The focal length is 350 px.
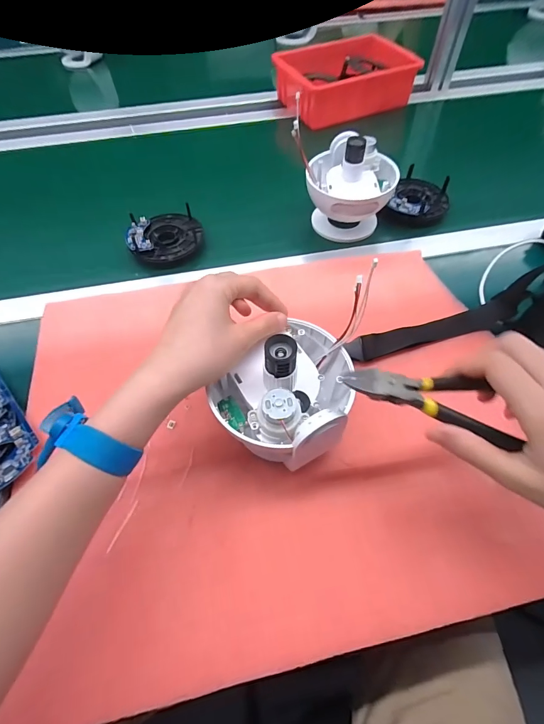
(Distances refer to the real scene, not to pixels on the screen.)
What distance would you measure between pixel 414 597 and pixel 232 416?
19.3cm

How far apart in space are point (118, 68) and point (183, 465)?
109.0cm

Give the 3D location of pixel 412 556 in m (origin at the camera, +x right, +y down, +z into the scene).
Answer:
(0.111, 0.154, 0.280)

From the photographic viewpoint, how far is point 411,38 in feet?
4.011

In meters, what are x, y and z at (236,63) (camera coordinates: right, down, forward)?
(-0.101, -0.853, 1.014)

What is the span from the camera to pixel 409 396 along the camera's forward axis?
224 mm

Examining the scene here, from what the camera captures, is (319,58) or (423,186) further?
(319,58)

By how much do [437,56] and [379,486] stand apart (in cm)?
86.3

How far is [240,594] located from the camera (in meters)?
0.273

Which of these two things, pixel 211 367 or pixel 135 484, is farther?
pixel 135 484

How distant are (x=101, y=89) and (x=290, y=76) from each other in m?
0.581

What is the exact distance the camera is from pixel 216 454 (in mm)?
325

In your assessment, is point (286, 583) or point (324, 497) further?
point (324, 497)

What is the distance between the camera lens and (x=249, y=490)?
1.004 feet

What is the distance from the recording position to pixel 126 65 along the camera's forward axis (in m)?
0.928

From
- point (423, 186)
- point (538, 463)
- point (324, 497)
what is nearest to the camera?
point (538, 463)

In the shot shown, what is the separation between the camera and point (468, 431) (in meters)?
0.219

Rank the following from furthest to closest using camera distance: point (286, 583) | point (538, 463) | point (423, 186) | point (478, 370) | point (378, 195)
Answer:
1. point (423, 186)
2. point (378, 195)
3. point (286, 583)
4. point (478, 370)
5. point (538, 463)

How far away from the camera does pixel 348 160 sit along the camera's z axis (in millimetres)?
443

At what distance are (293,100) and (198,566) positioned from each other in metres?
0.804

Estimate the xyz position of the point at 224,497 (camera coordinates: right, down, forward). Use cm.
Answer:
(-4.1, 11.6, 30.3)

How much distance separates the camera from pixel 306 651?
25.5 cm

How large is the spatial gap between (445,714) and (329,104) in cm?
88.3
